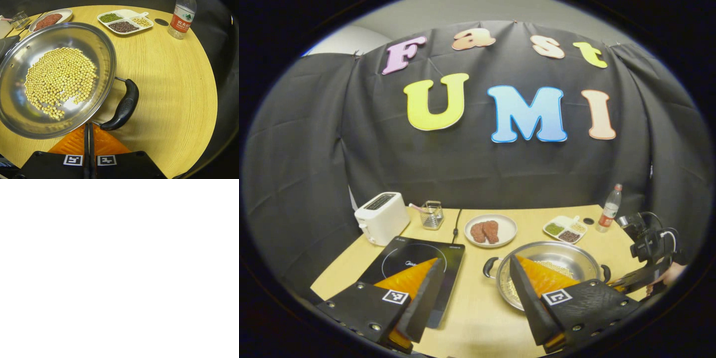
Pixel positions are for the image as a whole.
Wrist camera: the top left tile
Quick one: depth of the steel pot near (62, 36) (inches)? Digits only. 8.1
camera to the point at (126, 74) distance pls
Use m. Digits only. 0.222
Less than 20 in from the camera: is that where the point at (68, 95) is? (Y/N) Y.
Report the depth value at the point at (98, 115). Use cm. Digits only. 18.5
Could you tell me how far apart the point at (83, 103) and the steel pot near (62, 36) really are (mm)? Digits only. 190
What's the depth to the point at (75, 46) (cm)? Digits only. 21.7
